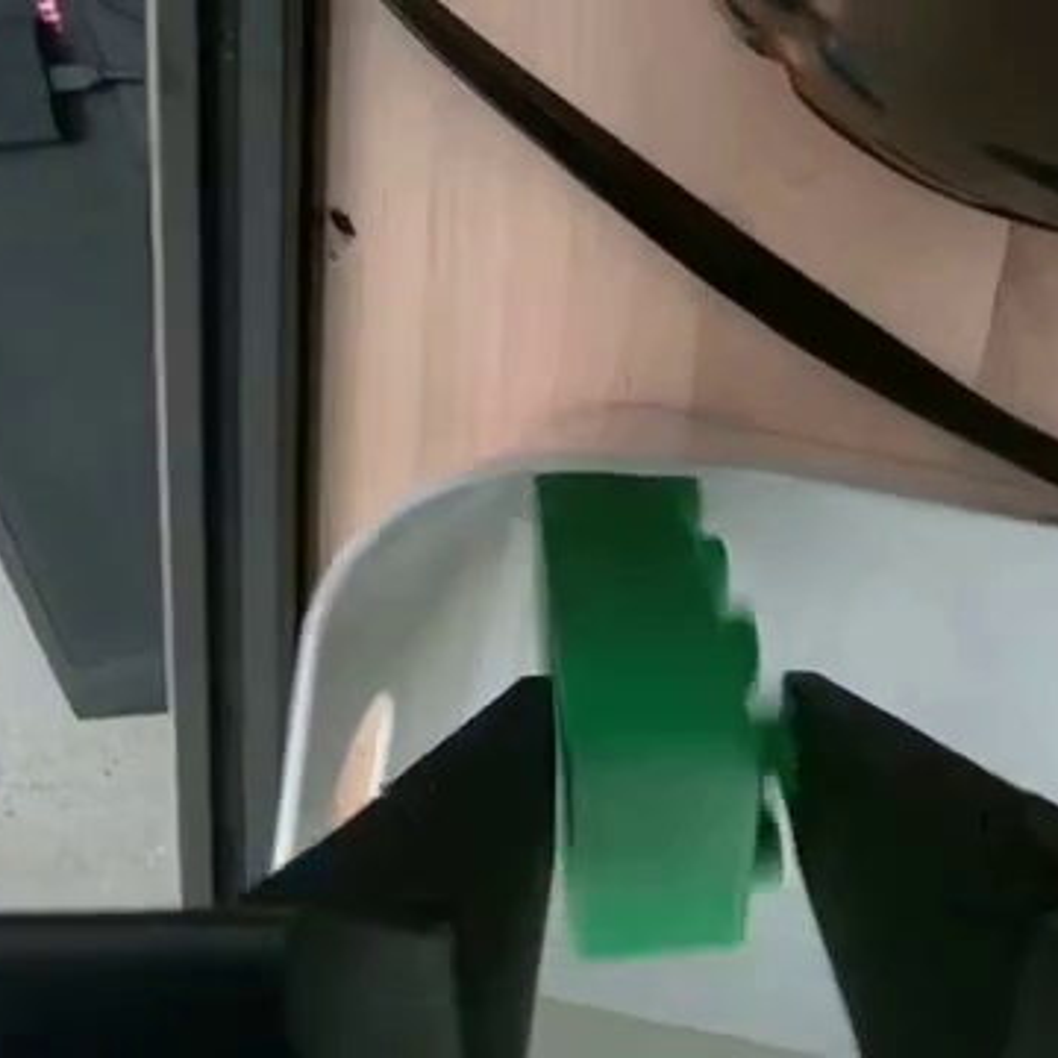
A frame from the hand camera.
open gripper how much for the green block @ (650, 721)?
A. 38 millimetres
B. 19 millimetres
B
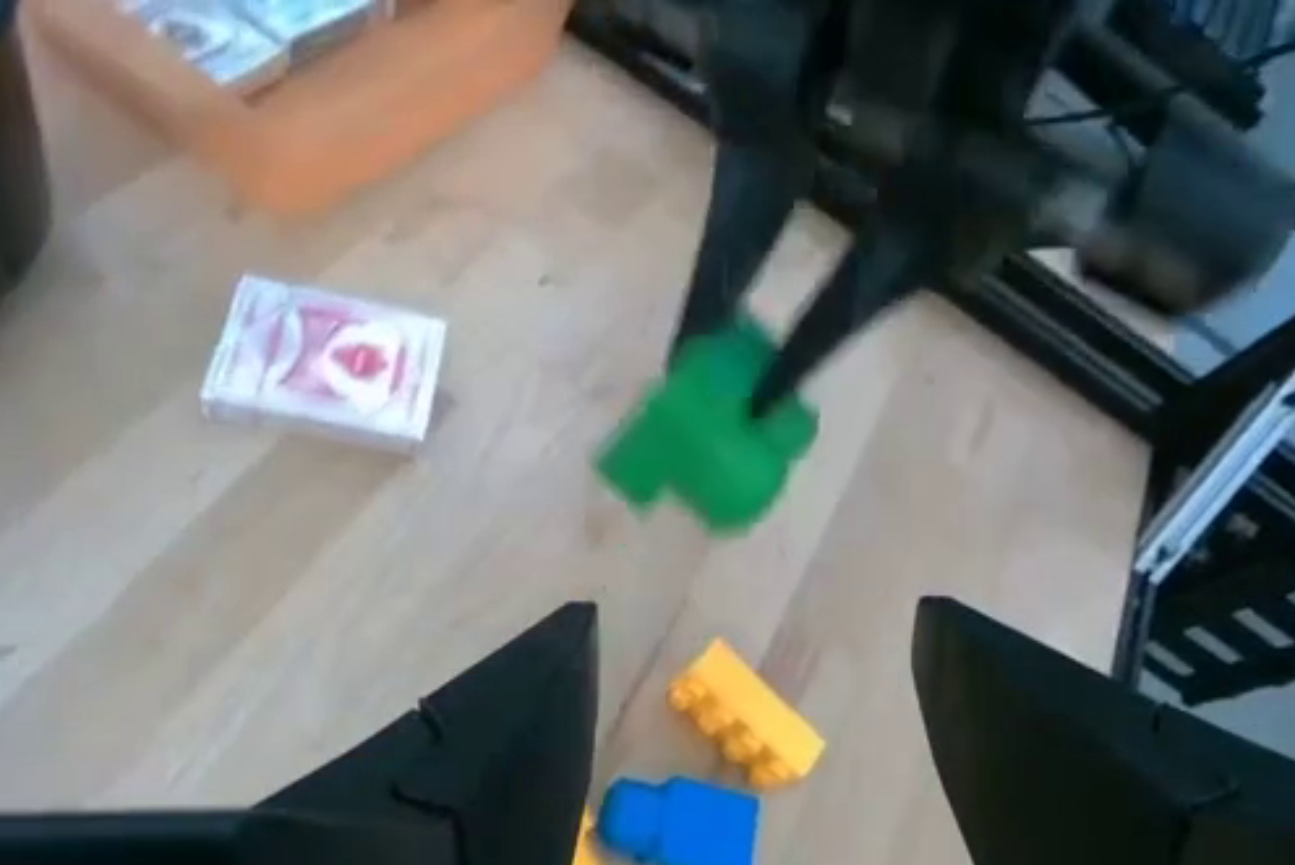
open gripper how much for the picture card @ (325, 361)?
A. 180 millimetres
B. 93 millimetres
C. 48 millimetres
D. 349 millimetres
B
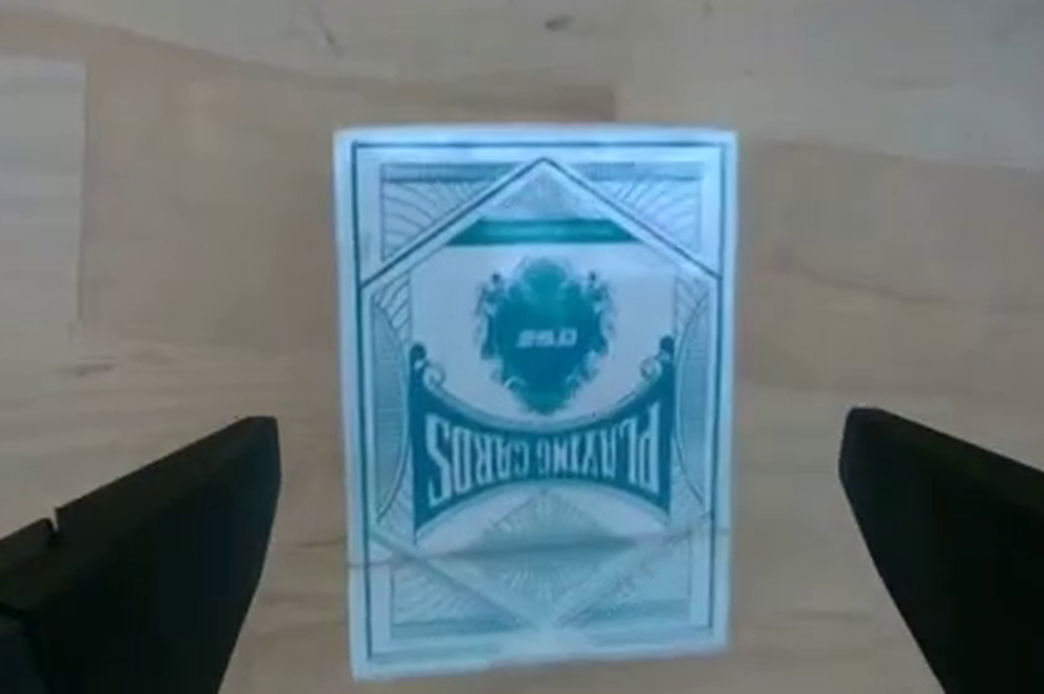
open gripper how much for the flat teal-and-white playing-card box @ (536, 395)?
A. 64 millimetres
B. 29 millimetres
A
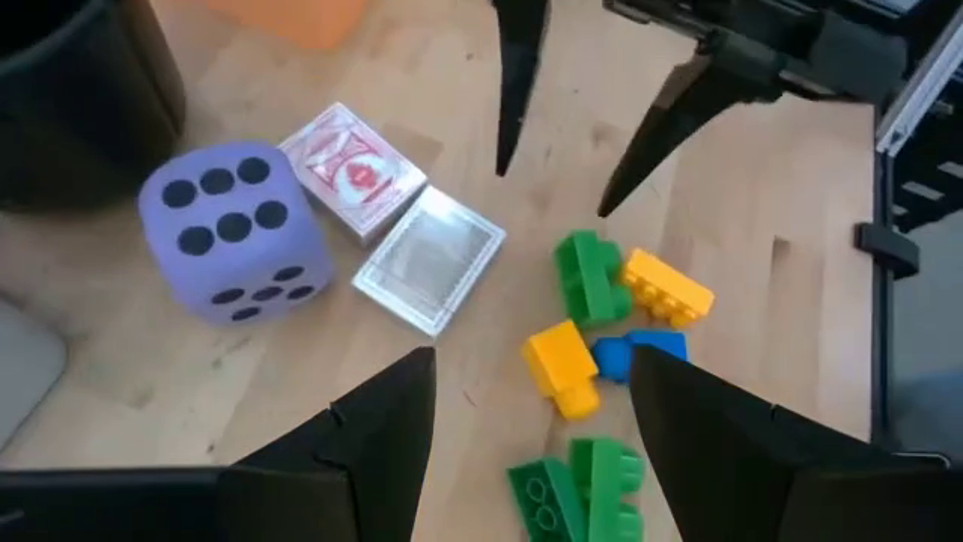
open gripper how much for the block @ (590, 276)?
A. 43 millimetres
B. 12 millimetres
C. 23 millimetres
A
